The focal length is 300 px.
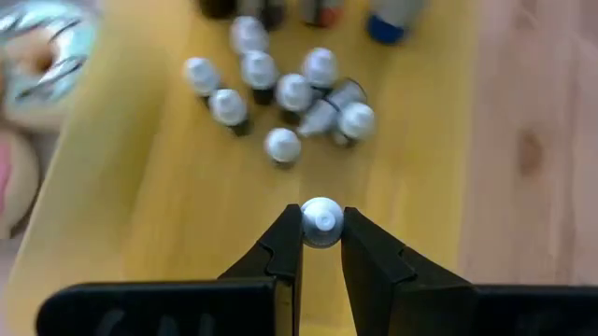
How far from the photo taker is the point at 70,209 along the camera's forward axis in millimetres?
148

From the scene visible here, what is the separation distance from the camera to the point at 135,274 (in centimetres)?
18.7

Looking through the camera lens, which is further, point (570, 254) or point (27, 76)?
point (570, 254)

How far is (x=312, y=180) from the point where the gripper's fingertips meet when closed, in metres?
0.093

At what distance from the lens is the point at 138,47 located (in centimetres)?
21.4

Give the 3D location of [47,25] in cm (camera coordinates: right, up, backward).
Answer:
(-15.5, 8.9, -18.3)

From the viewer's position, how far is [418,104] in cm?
21.4

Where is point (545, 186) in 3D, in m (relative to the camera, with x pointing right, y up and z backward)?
(0.168, -0.011, -0.207)

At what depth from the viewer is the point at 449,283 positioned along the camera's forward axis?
59 millimetres

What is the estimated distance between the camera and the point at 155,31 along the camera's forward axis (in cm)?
21.7

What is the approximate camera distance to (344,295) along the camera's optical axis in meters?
0.189

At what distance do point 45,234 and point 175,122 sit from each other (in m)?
0.098

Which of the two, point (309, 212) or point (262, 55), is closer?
point (309, 212)

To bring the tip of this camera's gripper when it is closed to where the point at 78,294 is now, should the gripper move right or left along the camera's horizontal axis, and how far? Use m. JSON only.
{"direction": "left", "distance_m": 0.036}

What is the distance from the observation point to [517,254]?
197mm

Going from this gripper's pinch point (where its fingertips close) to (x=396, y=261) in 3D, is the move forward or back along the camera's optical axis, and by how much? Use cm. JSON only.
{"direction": "back", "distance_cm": 4.2}

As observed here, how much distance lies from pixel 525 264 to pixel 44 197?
0.894 ft

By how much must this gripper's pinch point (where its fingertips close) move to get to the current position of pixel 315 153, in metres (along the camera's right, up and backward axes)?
(-0.001, 0.031, -0.096)

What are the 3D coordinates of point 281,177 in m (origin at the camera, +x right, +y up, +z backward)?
(-0.013, -0.005, -0.201)

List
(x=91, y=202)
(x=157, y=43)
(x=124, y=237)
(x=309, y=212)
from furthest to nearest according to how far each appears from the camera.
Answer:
(x=157, y=43) → (x=124, y=237) → (x=91, y=202) → (x=309, y=212)

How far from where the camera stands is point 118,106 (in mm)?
182

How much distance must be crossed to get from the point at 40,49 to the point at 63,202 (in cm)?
11.0

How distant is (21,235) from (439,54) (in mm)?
301

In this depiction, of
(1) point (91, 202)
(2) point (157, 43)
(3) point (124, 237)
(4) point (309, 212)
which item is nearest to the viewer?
(4) point (309, 212)

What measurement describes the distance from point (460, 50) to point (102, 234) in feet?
0.890

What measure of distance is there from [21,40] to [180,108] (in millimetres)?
97

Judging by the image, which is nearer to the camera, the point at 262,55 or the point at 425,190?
the point at 262,55
